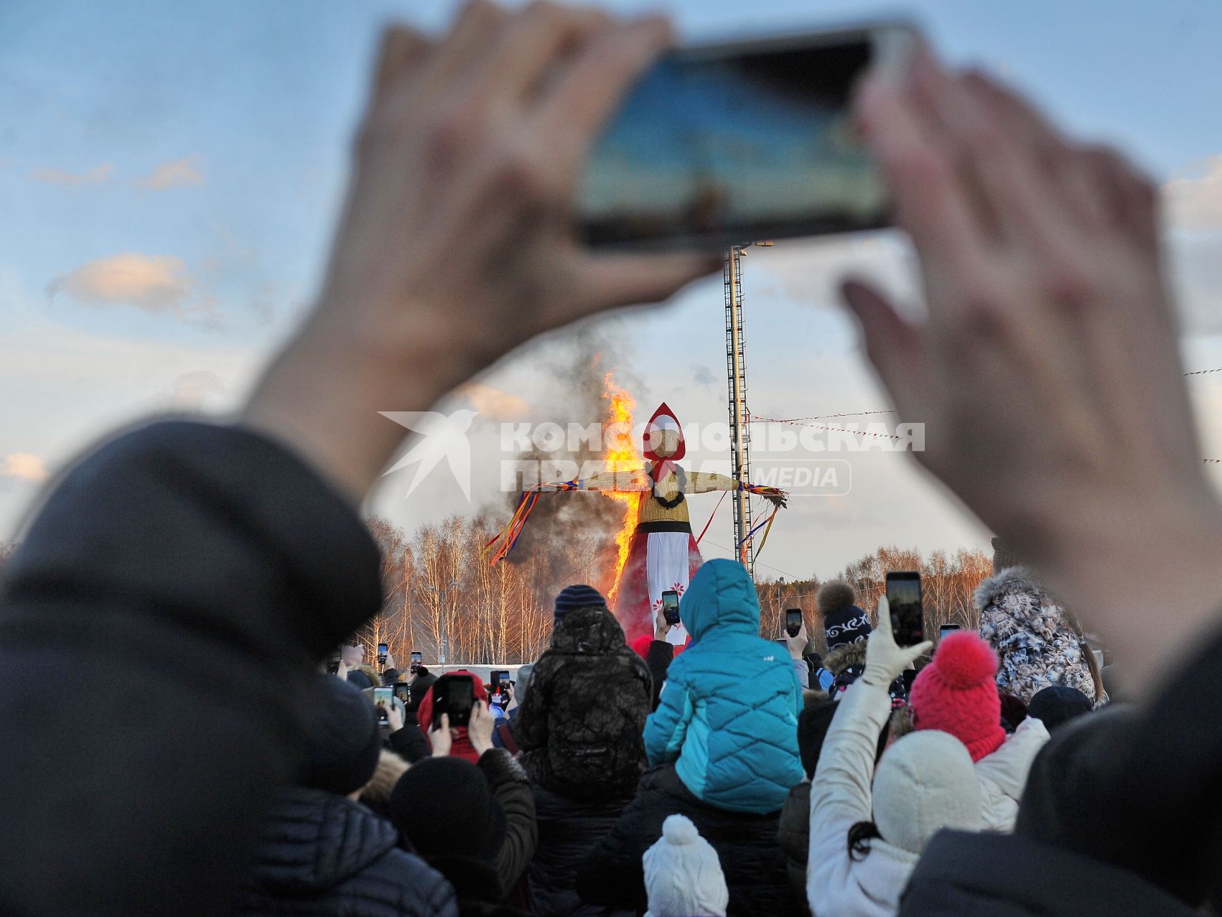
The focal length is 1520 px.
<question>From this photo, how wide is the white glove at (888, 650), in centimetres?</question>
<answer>12.5 centimetres.</answer>
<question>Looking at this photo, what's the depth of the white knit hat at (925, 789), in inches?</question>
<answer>111.2 inches.</answer>
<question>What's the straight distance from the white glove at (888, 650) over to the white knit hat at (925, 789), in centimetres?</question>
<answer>37.5 centimetres.</answer>
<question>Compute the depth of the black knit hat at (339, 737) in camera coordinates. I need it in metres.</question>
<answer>2.713 metres.</answer>
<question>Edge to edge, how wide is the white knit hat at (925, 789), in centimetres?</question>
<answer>20.9 centimetres.</answer>
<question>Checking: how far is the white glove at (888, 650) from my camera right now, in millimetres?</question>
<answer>3127 millimetres.</answer>
